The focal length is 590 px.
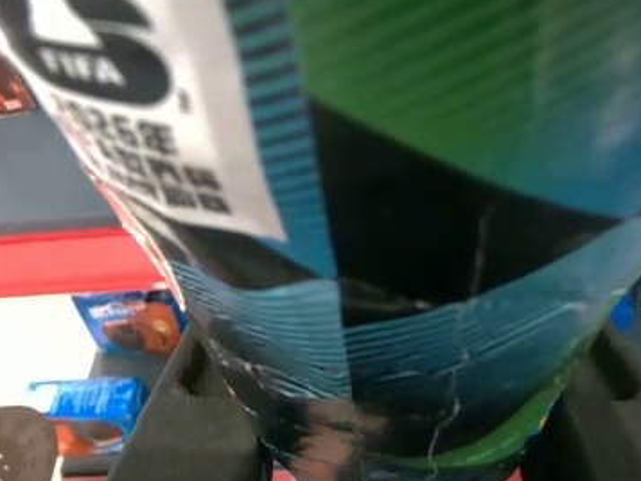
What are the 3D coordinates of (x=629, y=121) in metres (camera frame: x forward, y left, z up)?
(0.036, -0.019, 0.007)

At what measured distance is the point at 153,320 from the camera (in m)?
0.595

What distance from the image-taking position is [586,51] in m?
0.032

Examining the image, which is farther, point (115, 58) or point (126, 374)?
point (126, 374)

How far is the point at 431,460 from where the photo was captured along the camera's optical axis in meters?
0.071

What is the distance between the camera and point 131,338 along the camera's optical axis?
24.76 inches

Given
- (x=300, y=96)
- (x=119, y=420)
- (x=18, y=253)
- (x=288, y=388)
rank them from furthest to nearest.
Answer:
(x=119, y=420) → (x=18, y=253) → (x=288, y=388) → (x=300, y=96)

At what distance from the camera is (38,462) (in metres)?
0.288

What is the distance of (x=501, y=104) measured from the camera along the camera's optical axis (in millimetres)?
34

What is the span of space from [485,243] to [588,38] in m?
0.015

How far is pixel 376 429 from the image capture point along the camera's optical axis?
0.065 meters

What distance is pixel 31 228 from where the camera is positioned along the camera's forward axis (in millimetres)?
326

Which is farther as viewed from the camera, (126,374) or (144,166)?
(126,374)

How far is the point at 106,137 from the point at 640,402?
0.071 metres

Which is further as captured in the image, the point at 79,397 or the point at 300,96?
the point at 79,397

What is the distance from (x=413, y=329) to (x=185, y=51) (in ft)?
0.094

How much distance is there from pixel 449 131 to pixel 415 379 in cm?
2.9

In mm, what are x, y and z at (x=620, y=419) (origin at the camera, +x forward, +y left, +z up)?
(73, -38, -22)

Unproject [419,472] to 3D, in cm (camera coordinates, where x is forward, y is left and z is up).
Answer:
(7.4, -1.3, -2.9)

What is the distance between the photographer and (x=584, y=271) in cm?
4.7

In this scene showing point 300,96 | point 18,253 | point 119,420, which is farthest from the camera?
point 119,420

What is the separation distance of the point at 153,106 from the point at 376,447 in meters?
0.048
